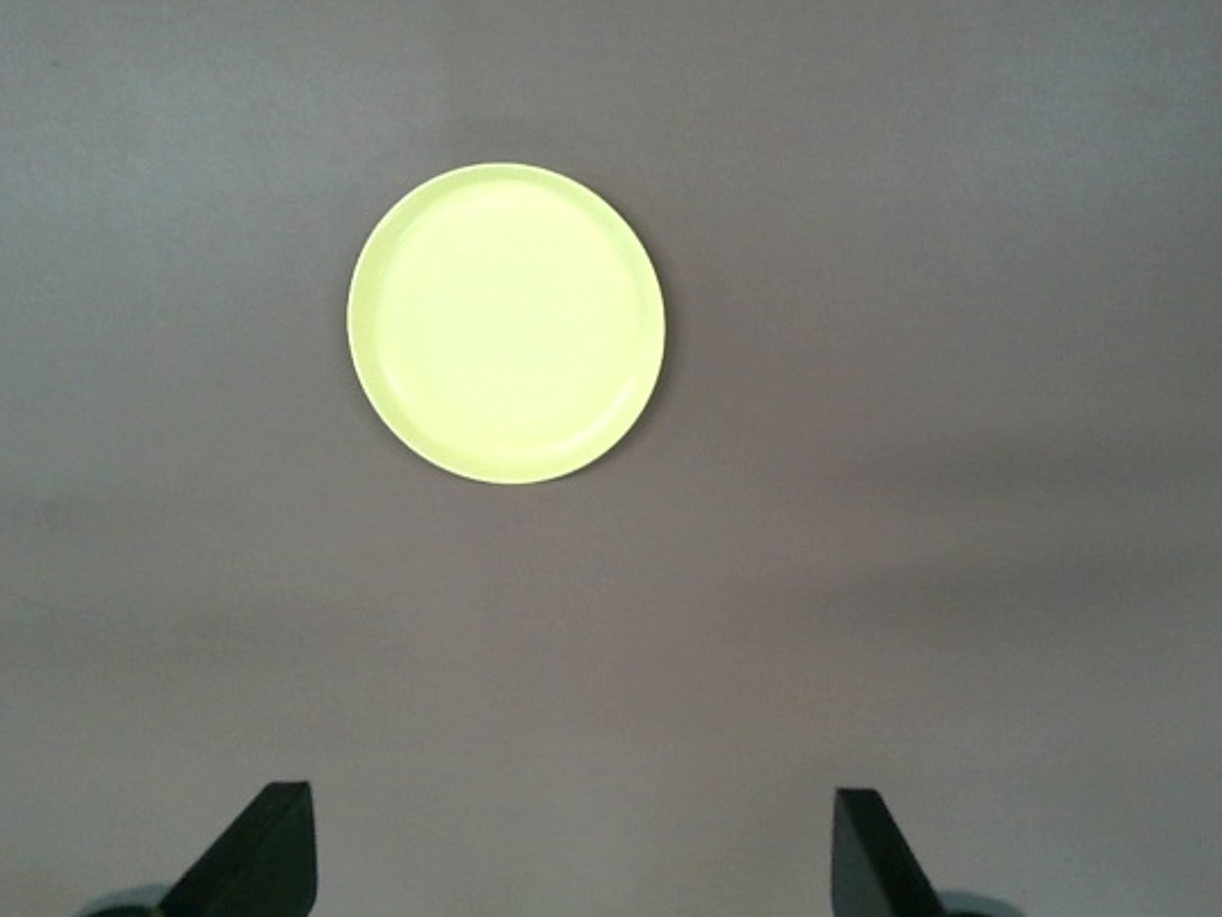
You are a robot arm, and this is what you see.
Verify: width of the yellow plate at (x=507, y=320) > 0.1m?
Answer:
yes
